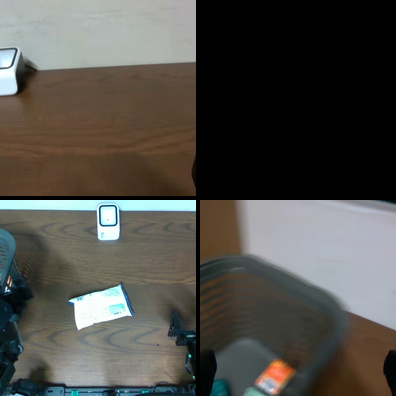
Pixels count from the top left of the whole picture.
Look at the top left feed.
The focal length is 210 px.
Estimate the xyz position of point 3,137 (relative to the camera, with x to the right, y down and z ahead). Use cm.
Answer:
(-17.1, 7.1, 35.8)

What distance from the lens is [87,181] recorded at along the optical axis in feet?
0.905

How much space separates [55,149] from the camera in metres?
0.330

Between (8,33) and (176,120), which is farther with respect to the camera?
(8,33)

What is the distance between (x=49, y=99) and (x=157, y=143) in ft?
0.831

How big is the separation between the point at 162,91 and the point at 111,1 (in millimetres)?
258

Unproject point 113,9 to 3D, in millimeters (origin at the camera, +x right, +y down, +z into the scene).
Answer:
(38, -226, 527)

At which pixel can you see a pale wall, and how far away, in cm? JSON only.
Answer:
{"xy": [138, 18], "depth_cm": 54.0}

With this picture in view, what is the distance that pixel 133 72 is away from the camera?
0.566 meters

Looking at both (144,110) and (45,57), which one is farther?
(45,57)

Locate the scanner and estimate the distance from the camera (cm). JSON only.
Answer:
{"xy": [2, 72], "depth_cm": 45.1}

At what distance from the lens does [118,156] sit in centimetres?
31.3

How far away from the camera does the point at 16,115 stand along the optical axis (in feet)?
1.362

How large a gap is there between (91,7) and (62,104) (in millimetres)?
263

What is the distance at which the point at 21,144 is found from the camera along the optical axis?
0.341m

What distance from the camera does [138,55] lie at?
0.593 meters

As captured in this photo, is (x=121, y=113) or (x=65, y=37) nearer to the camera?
(x=121, y=113)

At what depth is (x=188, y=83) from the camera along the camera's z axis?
1.641ft

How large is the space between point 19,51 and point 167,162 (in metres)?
0.419
